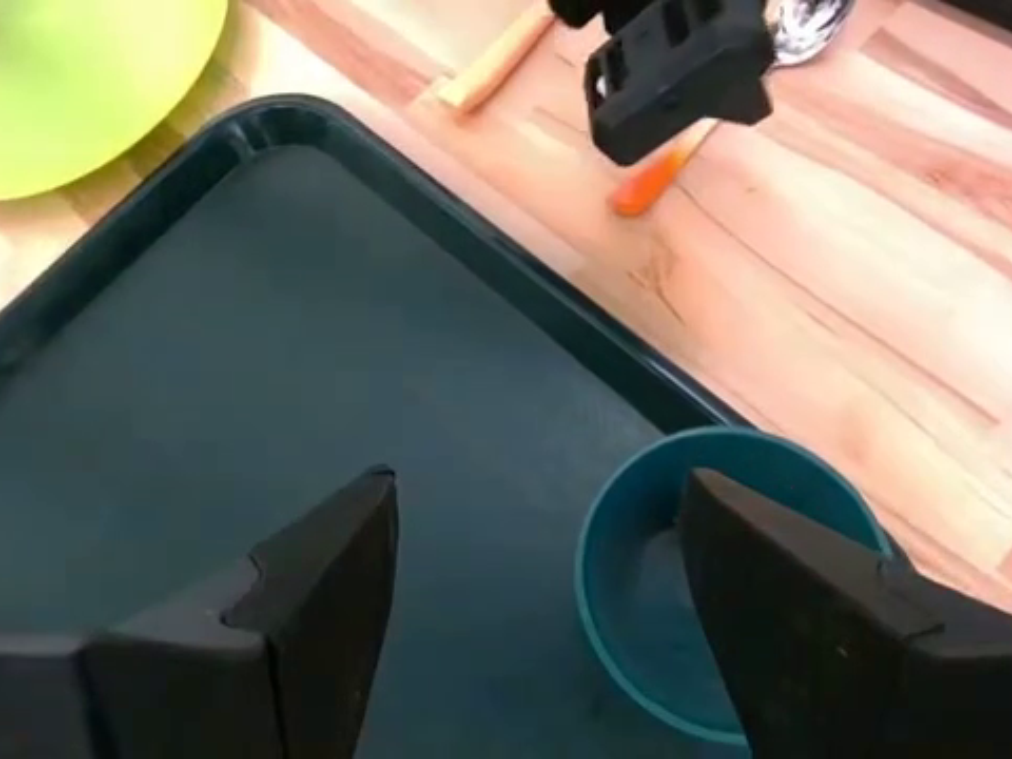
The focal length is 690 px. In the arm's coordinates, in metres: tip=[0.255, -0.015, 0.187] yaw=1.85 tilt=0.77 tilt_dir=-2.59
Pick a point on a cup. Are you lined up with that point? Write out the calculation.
Cup: at (641, 574)
Where the gripper would land, going straight down: (612, 583)
Offset right in the picture ≈ 0.009 m
Offset up in the picture ≈ 0.008 m
Picture right, in the arm's axes = (cos(yaw), sin(yaw)) = (cos(1.85), sin(1.85)) = (-0.276, 0.961)
Picture up, in the arm's axes = (-sin(yaw), cos(yaw)) = (-0.961, -0.276)
Move = offset right · picture right + offset up · picture up = 0.009 · (-0.276, 0.961) + 0.008 · (-0.961, -0.276) = (-0.010, 0.006) m
New position = tip + move = (0.255, -0.015) + (-0.010, 0.006) = (0.245, -0.009) m
Distance to move = √((-0.010)² + 0.006²) = 0.012 m
Lined up (within 0.02 m)? 0.012 < 0.02, so yes
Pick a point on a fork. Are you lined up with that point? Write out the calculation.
Fork: at (488, 60)
Where the gripper would land, going straight down: (612, 583)
Offset right in the picture ≈ -0.056 m
Offset up in the picture ≈ 0.303 m
Picture right, in the arm's axes = (cos(yaw), sin(yaw)) = (cos(1.85), sin(1.85)) = (-0.276, 0.961)
Picture up, in the arm's axes = (-sin(yaw), cos(yaw)) = (-0.961, -0.276)
Move = offset right · picture right + offset up · picture up = -0.056 · (-0.276, 0.961) + 0.303 · (-0.961, -0.276) = (-0.276, -0.137) m
New position = tip + move = (0.255, -0.015) + (-0.276, -0.137) = (-0.021, -0.152) m
Distance to move = √((-0.276)² + (-0.137)²) = 0.308 m
Lined up (within 0.02 m)? 0.308 ≥ 0.02, so no
